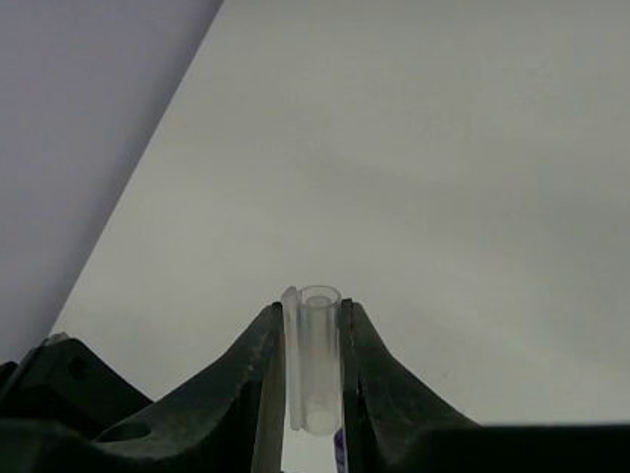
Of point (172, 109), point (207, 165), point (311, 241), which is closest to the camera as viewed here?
point (311, 241)

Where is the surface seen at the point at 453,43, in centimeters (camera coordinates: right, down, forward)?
(10.8, -15.0, 46.1)

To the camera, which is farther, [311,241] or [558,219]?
[311,241]

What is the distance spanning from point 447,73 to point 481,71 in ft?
0.095

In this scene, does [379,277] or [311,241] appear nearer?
[379,277]

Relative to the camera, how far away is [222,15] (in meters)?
0.721

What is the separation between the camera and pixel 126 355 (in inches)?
22.44

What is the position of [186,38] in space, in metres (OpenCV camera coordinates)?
(-0.156, -0.241, 0.734)

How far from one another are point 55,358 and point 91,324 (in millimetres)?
470

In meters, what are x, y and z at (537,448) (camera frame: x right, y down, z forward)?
(0.012, 0.012, 0.033)

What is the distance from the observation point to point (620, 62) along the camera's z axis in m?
0.363

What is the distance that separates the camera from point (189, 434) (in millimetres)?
73

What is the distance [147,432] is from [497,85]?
397mm

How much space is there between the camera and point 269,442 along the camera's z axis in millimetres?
102

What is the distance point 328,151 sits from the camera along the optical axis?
502 mm

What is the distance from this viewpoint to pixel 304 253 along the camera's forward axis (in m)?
0.473

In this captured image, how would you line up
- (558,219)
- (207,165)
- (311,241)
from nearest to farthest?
(558,219), (311,241), (207,165)

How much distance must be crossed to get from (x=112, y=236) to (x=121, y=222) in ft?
0.062

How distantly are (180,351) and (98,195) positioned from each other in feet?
0.908

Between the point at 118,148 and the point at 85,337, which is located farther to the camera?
the point at 118,148

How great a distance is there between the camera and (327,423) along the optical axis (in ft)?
0.520

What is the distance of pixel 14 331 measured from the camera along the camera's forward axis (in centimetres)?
68.6

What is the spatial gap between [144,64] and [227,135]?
0.180 m
